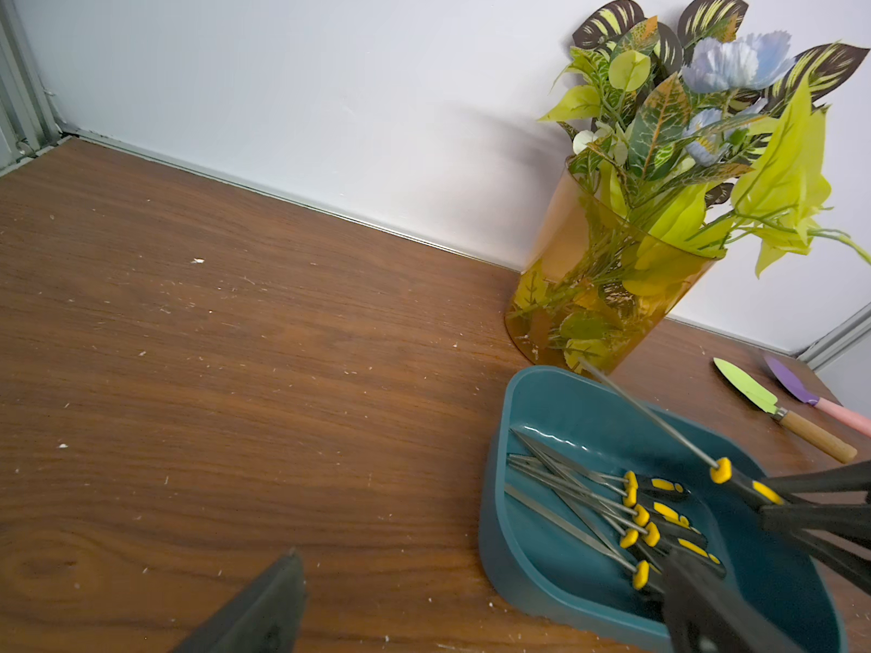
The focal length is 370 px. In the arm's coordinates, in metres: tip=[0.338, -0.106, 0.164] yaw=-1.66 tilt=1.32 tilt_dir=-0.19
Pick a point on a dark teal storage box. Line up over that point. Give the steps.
Dark teal storage box: at (777, 586)
Going straight down, the gripper lands: below the picture
Error right in the picture ~ 0.276 m
Error up in the picture ~ 0.055 m
Picture right, in the arm's axes = (cos(yaw), sin(yaw)) = (cos(-1.66), sin(-1.66)) = (-0.089, -0.996)
Picture up, in the arm's axes = (-sin(yaw), cos(yaw)) = (0.996, -0.089)
Move = error right * picture right + error up * picture up = 0.276 * (-0.089, -0.996) + 0.055 * (0.996, -0.089) = (0.030, -0.280) m
New position = tip + move = (0.338, -0.106) + (0.030, -0.280) = (0.368, -0.386) m
Length of the move = sqrt(0.030**2 + (-0.280)**2) = 0.282 m
Already lined up (within 0.02 m)? 0.282 >= 0.02, so no
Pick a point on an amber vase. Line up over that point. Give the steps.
Amber vase: at (606, 279)
Going straight down, the gripper lands: below the picture
Error right in the picture ~ 0.136 m
Error up in the picture ~ 0.251 m
Picture right, in the arm's axes = (cos(yaw), sin(yaw)) = (cos(-1.66), sin(-1.66)) = (-0.089, -0.996)
Picture up, in the arm's axes = (-sin(yaw), cos(yaw)) = (0.996, -0.089)
Move = error right * picture right + error up * picture up = 0.136 * (-0.089, -0.996) + 0.251 * (0.996, -0.089) = (0.238, -0.158) m
New position = tip + move = (0.338, -0.106) + (0.238, -0.158) = (0.576, -0.264) m
Length of the move = sqrt(0.238**2 + (-0.158)**2) = 0.286 m
Already lined up (within 0.02 m)? 0.286 >= 0.02, so no
